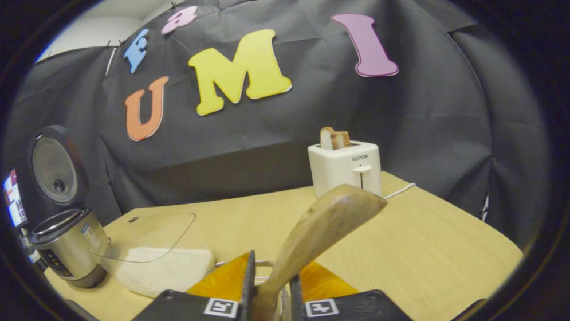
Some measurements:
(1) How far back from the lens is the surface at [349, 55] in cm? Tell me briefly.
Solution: The depth is 49.4 centimetres.
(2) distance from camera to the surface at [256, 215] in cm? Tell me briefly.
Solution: Looks like 48.3 centimetres.
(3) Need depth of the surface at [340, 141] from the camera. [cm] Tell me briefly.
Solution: It's about 42.9 centimetres away.
